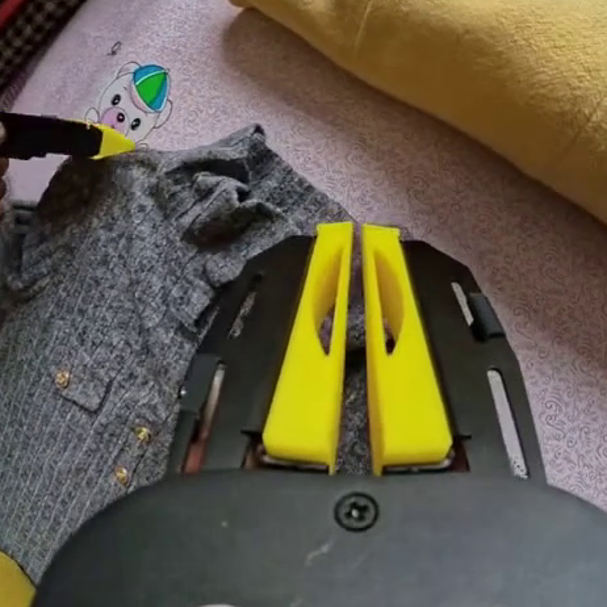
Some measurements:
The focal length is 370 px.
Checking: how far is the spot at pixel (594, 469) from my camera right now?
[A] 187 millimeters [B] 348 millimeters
A

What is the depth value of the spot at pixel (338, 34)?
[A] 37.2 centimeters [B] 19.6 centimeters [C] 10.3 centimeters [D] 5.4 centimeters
B

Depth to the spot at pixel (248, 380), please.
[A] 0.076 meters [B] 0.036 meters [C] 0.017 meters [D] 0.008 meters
A

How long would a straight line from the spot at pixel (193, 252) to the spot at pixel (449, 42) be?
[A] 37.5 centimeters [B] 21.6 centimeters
B

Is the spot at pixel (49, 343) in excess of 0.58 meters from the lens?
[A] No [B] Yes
A

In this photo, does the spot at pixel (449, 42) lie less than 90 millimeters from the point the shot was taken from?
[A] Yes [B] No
B

